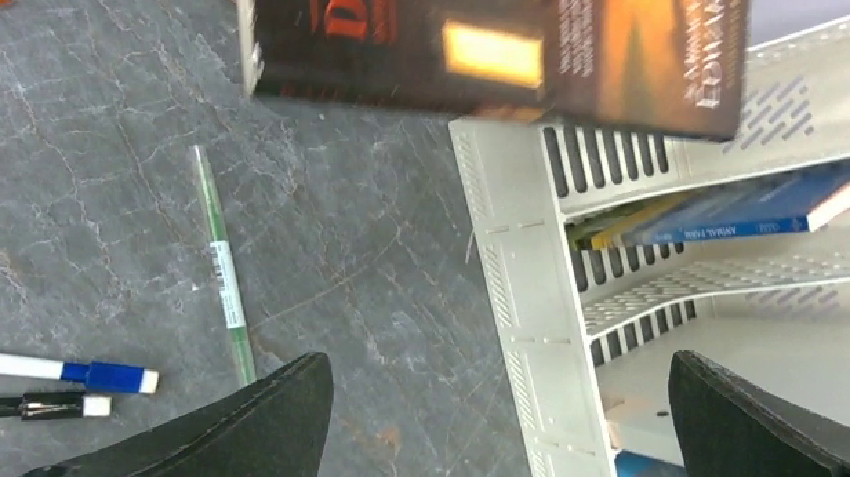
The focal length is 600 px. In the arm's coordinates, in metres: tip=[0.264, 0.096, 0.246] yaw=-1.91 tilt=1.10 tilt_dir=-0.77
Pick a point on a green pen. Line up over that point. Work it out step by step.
Green pen: pixel (218, 239)
Spot straight below the gripper: (236, 347)
Error right in the picture ≈ -0.011 m
Error up in the picture ≈ 0.060 m
Picture right, in the arm's axes = (cos(yaw), sin(yaw)) = (cos(-1.91), sin(-1.91)) = (-0.333, -0.943)
Picture up, in the arm's axes = (-sin(yaw), cos(yaw)) = (0.943, -0.333)
Move = error right × picture right + error up × picture up = -0.011 × (-0.333, -0.943) + 0.060 × (0.943, -0.333) = (0.060, -0.010) m
New position = tip + move = (0.264, 0.096) + (0.060, -0.010) = (0.324, 0.086) m
Distance to move = √(0.060² + (-0.010)²) = 0.061 m
Lined up already (within 0.02 m)? 0.061 ≥ 0.02, so no
